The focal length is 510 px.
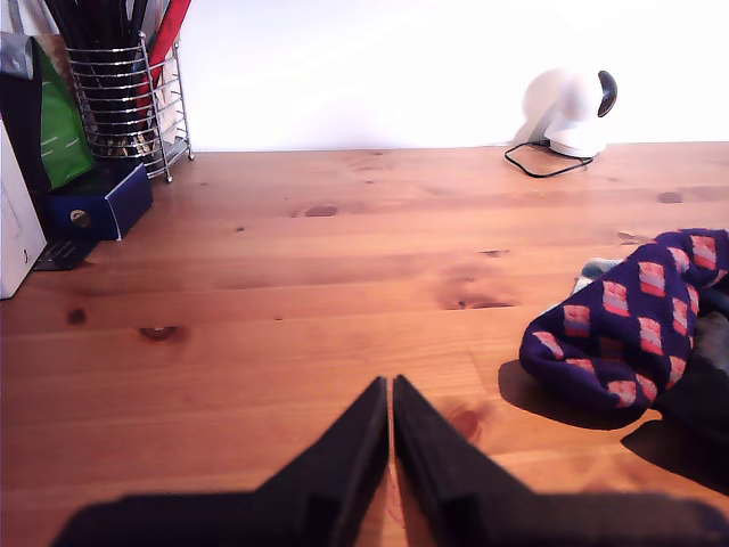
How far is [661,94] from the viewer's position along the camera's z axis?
0.774 m

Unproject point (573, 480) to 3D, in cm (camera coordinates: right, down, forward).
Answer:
(10.3, 10.3, 27.2)

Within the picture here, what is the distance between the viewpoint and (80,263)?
45.0cm

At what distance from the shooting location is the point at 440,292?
425 millimetres

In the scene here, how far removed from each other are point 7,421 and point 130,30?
0.432m

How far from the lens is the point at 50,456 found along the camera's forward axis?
10.94 inches

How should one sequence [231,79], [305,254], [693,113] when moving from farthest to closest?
[693,113] → [231,79] → [305,254]

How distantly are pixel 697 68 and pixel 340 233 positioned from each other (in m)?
0.622

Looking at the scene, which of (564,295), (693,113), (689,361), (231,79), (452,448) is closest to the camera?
(452,448)

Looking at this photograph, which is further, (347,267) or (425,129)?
(425,129)

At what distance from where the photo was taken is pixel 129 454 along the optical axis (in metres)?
0.280

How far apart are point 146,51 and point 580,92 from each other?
54.2cm

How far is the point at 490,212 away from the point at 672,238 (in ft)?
0.789

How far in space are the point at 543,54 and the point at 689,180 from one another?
0.848 feet

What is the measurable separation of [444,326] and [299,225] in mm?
217

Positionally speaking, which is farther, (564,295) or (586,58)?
(586,58)

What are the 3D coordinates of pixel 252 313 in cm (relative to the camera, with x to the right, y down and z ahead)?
(-9.5, 2.3, 39.4)

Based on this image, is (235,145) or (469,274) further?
(235,145)

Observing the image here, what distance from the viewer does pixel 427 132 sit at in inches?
29.86

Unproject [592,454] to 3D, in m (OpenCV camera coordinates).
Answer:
(0.119, 0.094, 0.286)

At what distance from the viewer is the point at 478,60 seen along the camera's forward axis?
714 mm

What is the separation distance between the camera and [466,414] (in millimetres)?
309

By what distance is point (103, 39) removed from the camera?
0.535 meters
